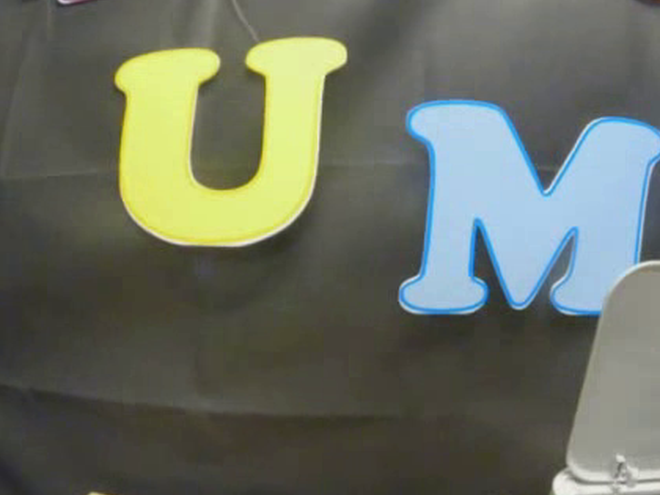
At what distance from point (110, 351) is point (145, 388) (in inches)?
3.46

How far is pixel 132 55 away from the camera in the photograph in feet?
2.39

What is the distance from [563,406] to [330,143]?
554 millimetres

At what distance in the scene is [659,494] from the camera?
32.5 centimetres

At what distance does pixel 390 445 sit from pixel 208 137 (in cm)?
58.0

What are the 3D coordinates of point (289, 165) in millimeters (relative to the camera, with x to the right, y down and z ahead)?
(-56, -131, 696)

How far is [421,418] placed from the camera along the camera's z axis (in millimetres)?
674

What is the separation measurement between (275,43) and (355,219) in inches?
13.00

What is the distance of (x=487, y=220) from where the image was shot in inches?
25.78

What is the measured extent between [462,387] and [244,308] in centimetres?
33.8

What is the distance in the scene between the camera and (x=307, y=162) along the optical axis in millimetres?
694

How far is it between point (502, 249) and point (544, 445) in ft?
1.14

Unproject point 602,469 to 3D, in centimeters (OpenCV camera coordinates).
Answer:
(24.0, 21.4, 35.2)

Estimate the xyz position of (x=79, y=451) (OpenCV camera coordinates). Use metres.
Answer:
(-0.450, 0.393, 0.738)

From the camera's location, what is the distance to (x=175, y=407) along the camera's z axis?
71.7 cm

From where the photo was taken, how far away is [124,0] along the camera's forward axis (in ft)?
2.41

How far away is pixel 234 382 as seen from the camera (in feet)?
2.31

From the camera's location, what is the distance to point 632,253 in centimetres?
63.0
